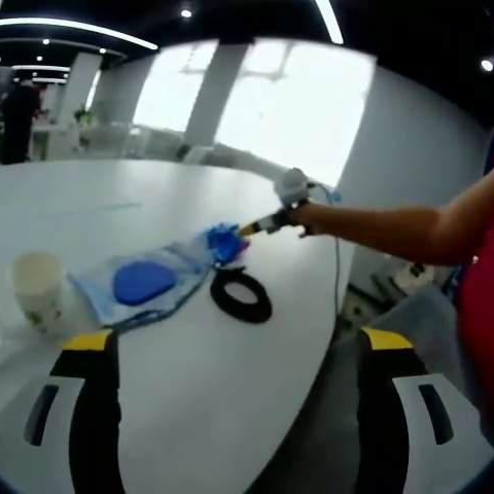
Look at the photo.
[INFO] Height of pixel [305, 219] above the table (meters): 0.14
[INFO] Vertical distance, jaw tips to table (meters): 0.13
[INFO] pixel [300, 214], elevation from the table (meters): 0.14
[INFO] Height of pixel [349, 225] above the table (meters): 0.17
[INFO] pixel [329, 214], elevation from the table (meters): 0.17
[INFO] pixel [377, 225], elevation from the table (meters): 0.20
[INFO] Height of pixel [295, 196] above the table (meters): 0.17
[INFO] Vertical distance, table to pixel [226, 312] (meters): 0.00
